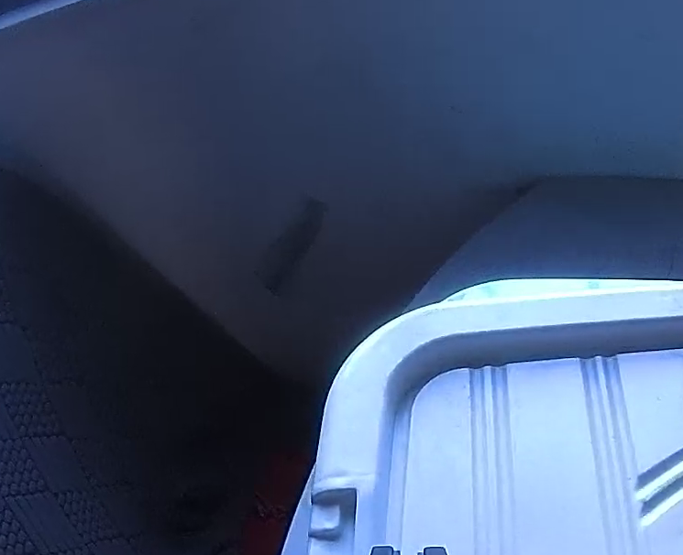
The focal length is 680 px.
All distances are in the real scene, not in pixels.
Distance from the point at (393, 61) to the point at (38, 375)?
0.454 m

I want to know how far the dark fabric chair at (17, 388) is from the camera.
0.622 m

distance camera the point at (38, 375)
0.649 m

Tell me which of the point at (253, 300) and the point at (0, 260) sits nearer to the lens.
The point at (0, 260)

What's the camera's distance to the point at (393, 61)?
0.597 m

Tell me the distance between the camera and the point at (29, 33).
0.639 m

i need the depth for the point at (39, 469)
0.604 m

